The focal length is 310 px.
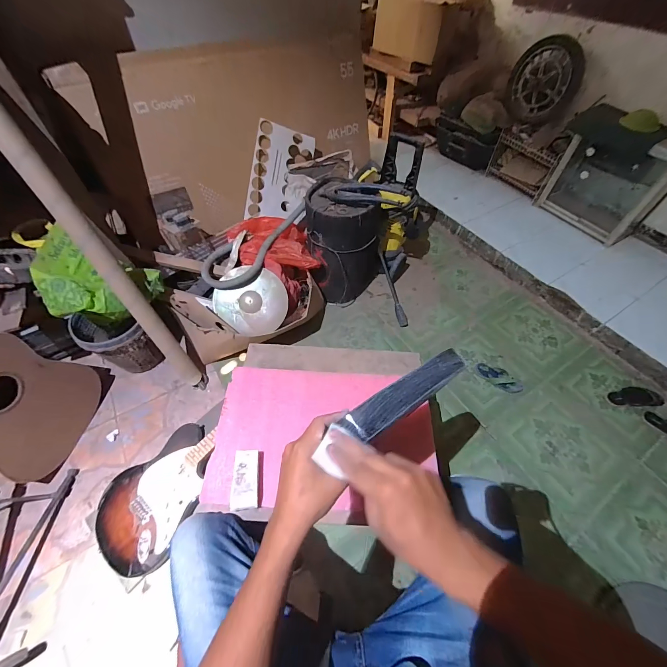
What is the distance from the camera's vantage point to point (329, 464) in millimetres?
352

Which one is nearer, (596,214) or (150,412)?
(150,412)

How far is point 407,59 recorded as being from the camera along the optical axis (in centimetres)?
197.5

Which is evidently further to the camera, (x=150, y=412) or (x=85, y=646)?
(x=150, y=412)

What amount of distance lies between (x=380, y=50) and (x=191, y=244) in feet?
6.19

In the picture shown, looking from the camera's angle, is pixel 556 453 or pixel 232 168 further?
pixel 232 168

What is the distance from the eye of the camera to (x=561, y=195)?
1.81 metres

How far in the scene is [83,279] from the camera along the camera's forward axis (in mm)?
1026

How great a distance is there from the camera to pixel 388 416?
1.218 feet

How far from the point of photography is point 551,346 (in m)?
1.41

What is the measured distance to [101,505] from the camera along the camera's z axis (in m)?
0.98

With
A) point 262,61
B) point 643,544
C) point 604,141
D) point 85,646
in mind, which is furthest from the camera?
point 604,141

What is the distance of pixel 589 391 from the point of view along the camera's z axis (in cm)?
128.3

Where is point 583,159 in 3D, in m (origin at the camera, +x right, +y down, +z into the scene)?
(1.378, -0.955, 1.681)

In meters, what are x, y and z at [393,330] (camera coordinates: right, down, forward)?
(0.286, -0.016, 1.465)

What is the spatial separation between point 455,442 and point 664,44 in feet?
6.73

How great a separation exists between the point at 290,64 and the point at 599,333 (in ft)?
6.20

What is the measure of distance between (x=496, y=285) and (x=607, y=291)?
553 mm

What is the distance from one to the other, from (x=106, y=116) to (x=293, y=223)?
778 millimetres

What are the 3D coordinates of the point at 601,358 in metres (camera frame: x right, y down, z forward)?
(1.196, 0.109, 1.361)

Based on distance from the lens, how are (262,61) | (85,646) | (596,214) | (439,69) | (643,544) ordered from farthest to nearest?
(439,69) → (596,214) → (262,61) → (643,544) → (85,646)

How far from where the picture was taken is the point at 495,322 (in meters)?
1.49

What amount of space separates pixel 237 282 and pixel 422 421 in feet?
2.82
